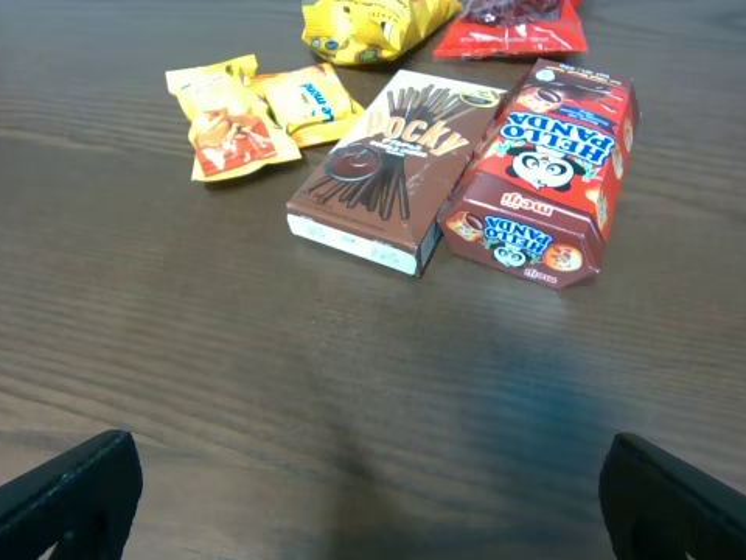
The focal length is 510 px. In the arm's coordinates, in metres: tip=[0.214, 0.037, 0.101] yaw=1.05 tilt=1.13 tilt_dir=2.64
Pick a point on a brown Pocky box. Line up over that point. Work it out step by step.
Brown Pocky box: pixel (364, 207)
Spot straight below the gripper: below the image
Gap right in the image ~ -0.004 m
Gap up in the image ~ 0.161 m
Image right, in the arm's axes = (cos(yaw), sin(yaw)) = (cos(1.05), sin(1.05)) = (0.498, 0.867)
Image up, in the arm's axes = (-sin(yaw), cos(yaw)) = (-0.867, 0.498)
Move = gap right * image right + gap up * image up = -0.004 * (0.498, 0.867) + 0.161 * (-0.867, 0.498) = (-0.142, 0.077) m
New position = tip + move = (0.214, 0.037) + (-0.142, 0.077) = (0.072, 0.114) m
Length of the move = sqrt((-0.142)**2 + 0.077**2) = 0.162 m
Lined up before the move (within 0.02 m)? 0.162 >= 0.02, so no
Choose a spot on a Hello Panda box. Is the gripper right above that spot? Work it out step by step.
Hello Panda box: pixel (526, 218)
Spot straight below the gripper: below the image
Gap right in the image ~ 0.071 m
Gap up in the image ~ 0.137 m
Image right, in the arm's axes = (cos(yaw), sin(yaw)) = (cos(1.05), sin(1.05)) = (0.498, 0.867)
Image up, in the arm's axes = (-sin(yaw), cos(yaw)) = (-0.867, 0.498)
Move = gap right * image right + gap up * image up = 0.071 * (0.498, 0.867) + 0.137 * (-0.867, 0.498) = (-0.083, 0.130) m
New position = tip + move = (0.214, 0.037) + (-0.083, 0.130) = (0.131, 0.167) m
Length of the move = sqrt((-0.083)**2 + 0.130**2) = 0.154 m
Lined up (within 0.02 m)? 0.154 >= 0.02, so no
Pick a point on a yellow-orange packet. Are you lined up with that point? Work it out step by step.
Yellow-orange packet: pixel (305, 94)
Spot straight below the gripper: below the image
Gap right in the image ~ -0.043 m
Gap up in the image ~ 0.267 m
Image right, in the arm's axes = (cos(yaw), sin(yaw)) = (cos(1.05), sin(1.05)) = (0.498, 0.867)
Image up, in the arm's axes = (-sin(yaw), cos(yaw)) = (-0.867, 0.498)
Move = gap right * image right + gap up * image up = -0.043 * (0.498, 0.867) + 0.267 * (-0.867, 0.498) = (-0.253, 0.096) m
New position = tip + move = (0.214, 0.037) + (-0.253, 0.096) = (-0.039, 0.133) m
Length of the move = sqrt((-0.253)**2 + 0.096**2) = 0.271 m
Lined up (within 0.02 m)? 0.271 >= 0.02, so no
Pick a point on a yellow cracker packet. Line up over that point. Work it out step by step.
Yellow cracker packet: pixel (359, 31)
Spot straight below the gripper: below the image
Gap right in the image ~ -0.009 m
Gap up in the image ~ 0.327 m
Image right, in the arm's axes = (cos(yaw), sin(yaw)) = (cos(1.05), sin(1.05)) = (0.498, 0.867)
Image up, in the arm's axes = (-sin(yaw), cos(yaw)) = (-0.867, 0.498)
Move = gap right * image right + gap up * image up = -0.009 * (0.498, 0.867) + 0.327 * (-0.867, 0.498) = (-0.288, 0.155) m
New position = tip + move = (0.214, 0.037) + (-0.288, 0.155) = (-0.074, 0.192) m
Length of the move = sqrt((-0.288)**2 + 0.155**2) = 0.327 m
Lined up before the move (within 0.02 m)? 0.327 >= 0.02, so no
